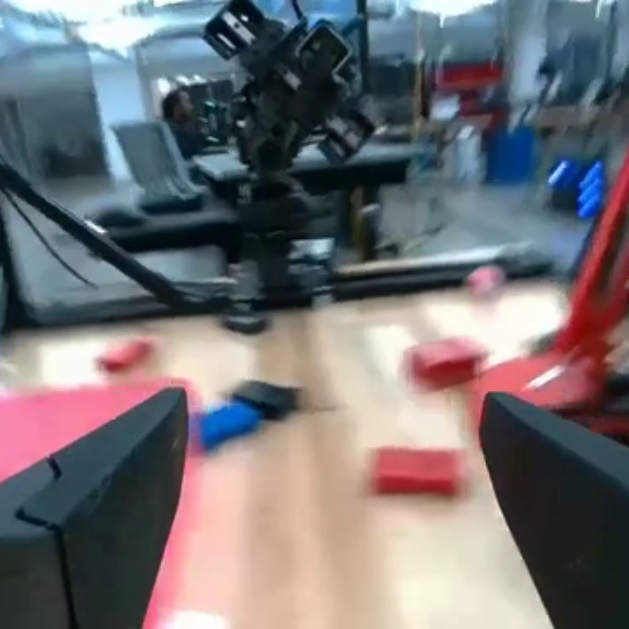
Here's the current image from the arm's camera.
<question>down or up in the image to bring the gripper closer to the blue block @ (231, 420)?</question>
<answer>down</answer>
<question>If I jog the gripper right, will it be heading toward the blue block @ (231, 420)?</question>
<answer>no</answer>
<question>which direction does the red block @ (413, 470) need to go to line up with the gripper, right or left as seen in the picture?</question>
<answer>left</answer>
